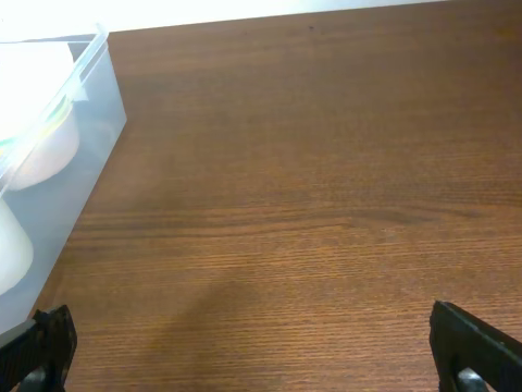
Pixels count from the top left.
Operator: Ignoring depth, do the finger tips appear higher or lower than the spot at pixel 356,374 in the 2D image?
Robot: higher
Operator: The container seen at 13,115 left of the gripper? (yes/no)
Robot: yes
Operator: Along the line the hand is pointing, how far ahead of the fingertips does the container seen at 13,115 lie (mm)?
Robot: around 241 millimeters
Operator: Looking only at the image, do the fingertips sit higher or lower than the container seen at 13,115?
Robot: lower
